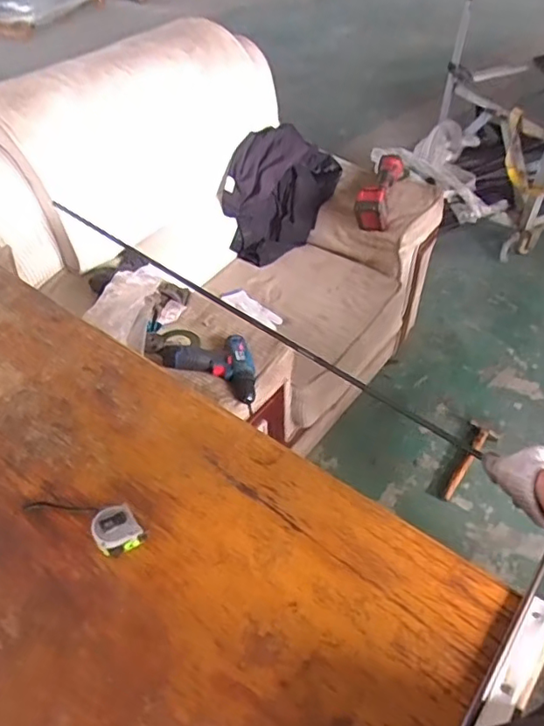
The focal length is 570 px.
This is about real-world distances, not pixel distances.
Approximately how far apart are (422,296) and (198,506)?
154.0 centimetres

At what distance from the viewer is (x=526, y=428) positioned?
1.707m

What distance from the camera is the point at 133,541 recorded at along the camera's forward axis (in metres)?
0.721

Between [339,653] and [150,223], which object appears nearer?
[339,653]

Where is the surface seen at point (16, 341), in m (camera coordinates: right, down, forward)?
(-0.450, -0.038, 0.995)

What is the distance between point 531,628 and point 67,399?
71.6 cm

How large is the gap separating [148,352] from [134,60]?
849 millimetres

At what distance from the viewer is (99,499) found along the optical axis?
781 mm

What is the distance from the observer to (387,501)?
160.5 centimetres

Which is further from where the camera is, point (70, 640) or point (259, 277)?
point (259, 277)

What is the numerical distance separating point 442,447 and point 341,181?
87.8cm

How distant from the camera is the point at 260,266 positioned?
5.590ft

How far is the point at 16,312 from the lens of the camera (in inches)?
41.05

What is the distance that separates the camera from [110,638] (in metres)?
0.658

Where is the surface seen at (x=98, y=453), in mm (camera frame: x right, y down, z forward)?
(-256, 133, 834)

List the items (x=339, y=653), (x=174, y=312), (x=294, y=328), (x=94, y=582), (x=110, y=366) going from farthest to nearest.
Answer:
(x=294, y=328)
(x=174, y=312)
(x=110, y=366)
(x=94, y=582)
(x=339, y=653)

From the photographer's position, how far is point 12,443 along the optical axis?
84.8cm

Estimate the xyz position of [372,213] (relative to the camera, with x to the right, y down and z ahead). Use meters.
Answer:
(0.277, -0.413, 1.567)

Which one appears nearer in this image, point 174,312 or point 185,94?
point 174,312

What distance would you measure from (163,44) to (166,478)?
135.8 cm

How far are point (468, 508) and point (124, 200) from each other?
4.248ft

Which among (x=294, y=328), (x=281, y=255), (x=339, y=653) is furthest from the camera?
(x=281, y=255)

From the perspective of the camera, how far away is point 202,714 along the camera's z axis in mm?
604
